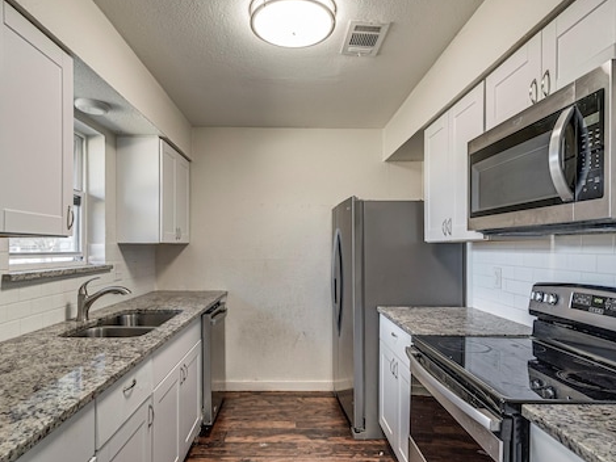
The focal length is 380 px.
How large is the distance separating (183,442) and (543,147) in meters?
2.29

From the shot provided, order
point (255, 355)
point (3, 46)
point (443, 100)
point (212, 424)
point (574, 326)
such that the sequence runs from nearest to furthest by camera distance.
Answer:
1. point (3, 46)
2. point (574, 326)
3. point (443, 100)
4. point (212, 424)
5. point (255, 355)

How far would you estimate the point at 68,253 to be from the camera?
2297 mm

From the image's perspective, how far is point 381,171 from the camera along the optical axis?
11.8 feet

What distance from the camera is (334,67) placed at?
2371 mm

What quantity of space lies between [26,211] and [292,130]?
8.51ft

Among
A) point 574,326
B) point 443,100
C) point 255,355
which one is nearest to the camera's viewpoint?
point 574,326

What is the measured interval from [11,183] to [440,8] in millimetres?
1926

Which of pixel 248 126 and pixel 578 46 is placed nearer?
pixel 578 46

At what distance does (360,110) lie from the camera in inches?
123

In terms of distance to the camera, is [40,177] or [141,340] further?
[141,340]

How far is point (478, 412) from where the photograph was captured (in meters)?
1.11

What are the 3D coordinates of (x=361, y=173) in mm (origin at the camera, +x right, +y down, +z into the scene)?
(501, -535, 3604)

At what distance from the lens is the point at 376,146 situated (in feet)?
11.9

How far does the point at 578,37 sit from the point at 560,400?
113cm

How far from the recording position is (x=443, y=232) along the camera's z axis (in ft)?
7.57

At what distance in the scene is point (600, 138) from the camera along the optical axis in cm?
110

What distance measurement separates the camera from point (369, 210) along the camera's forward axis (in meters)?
2.61

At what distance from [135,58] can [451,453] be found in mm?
2483

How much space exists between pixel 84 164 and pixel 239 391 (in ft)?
7.58

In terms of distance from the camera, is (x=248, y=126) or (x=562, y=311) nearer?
(x=562, y=311)

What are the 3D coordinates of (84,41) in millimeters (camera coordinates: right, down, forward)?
(-971, -822, 1632)

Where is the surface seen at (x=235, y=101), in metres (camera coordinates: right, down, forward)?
(-0.56, -0.99, 2.92)
